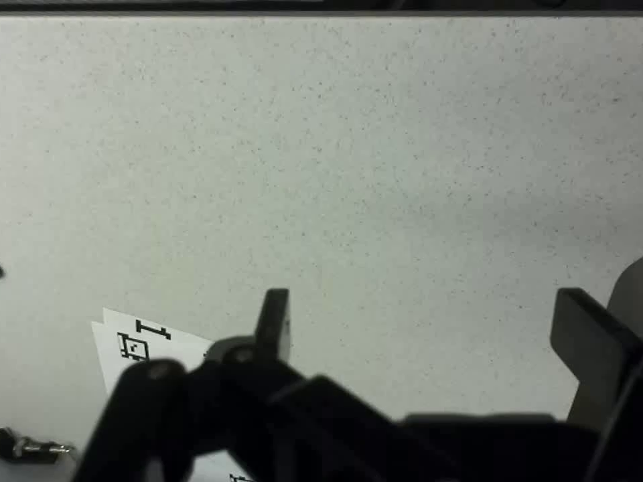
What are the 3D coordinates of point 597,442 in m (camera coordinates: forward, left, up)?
(0.080, -0.045, -0.033)

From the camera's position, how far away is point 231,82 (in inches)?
14.78

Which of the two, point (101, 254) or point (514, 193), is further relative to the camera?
point (101, 254)

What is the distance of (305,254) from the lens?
0.442 meters

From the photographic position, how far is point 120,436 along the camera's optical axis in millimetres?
90

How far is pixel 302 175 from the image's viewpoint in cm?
40.2

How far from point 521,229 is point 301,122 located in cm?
18.9

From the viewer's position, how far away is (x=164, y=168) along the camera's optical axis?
0.431 m

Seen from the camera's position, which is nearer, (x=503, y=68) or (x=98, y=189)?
(x=503, y=68)

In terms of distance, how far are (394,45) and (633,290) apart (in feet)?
0.982

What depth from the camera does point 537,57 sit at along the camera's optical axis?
0.317 meters

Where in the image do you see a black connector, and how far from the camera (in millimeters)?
(28, 448), 723 millimeters

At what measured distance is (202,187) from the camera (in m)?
0.431

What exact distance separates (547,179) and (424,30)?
0.139m

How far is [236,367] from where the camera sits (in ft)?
0.365

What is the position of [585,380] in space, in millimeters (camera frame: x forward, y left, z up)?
(140, -75, -40)

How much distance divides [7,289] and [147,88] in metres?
0.336
